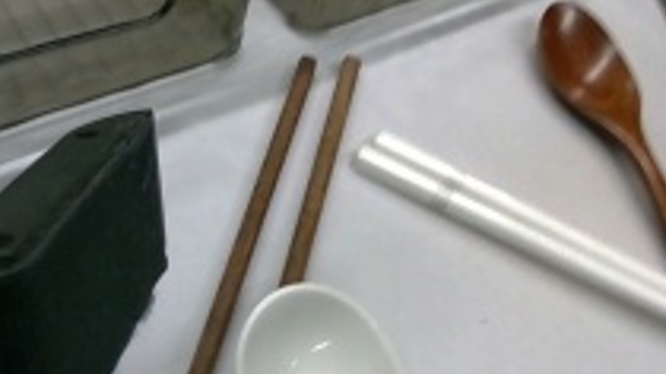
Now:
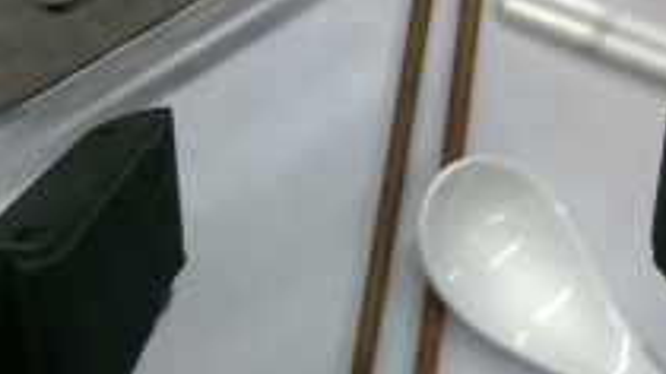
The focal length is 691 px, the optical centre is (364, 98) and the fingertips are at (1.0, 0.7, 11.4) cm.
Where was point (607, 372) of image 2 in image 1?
out of view
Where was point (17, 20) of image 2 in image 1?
out of view
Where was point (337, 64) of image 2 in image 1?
[186, 192]
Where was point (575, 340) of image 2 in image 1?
out of view
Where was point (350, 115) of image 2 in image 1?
[190, 242]
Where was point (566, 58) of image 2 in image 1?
[413, 211]
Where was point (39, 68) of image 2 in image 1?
out of view
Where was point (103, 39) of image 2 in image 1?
out of view
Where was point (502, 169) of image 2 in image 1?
[332, 299]
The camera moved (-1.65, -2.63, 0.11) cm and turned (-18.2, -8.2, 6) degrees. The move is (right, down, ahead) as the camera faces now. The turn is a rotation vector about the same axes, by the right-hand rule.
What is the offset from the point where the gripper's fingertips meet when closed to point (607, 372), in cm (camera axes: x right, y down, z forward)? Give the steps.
Match in image 1: out of view, so can't triangulate
Depth ≈ 17.4 cm
Right of the camera = (x − centre x) × depth / focal length = (607 − 364) × 17.4 / 691 = 6.1 cm
Down from the camera = (y − centre y) × depth / focal length = (372 − 98) × 17.4 / 691 = 6.9 cm
Offset = (right, down, depth) − fingertips = (6.1, 6.9, 17.4) − (1.0, 0.7, 11.4) = (5.1, 6.2, 6.0) cm
Between the fingers? no
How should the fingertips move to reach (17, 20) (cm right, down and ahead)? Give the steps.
Match in image 1: out of view, so can't triangulate
Depth ≈ 17.8 cm
Right of the camera = (x − centre x) × depth / focal length = (17 − 364) × 17.8 / 691 = -8.9 cm
Down from the camera = (y − centre y) × depth / focal length = (20 − 98) × 17.8 / 691 = -2.0 cm
Offset = (right, down, depth) − fingertips = (-8.9, -2.0, 17.8) − (1.0, 0.7, 11.4) = (-9.9, -2.7, 6.4) cm
Between the fingers? no
